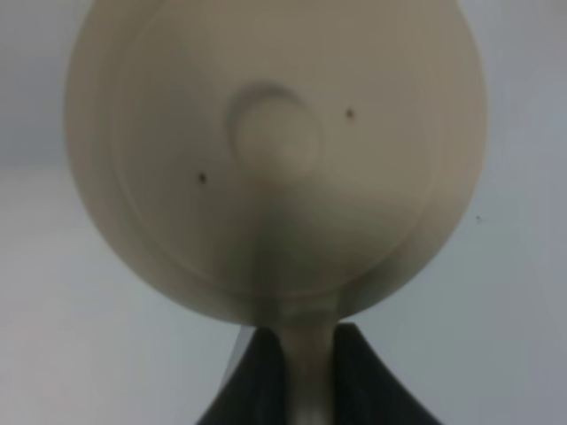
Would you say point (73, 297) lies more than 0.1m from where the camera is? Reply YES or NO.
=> YES
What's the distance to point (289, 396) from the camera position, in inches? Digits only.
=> 4.3
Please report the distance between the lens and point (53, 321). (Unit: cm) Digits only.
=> 24.7
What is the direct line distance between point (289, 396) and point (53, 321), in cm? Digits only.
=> 17.4
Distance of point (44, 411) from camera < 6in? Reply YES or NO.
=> NO
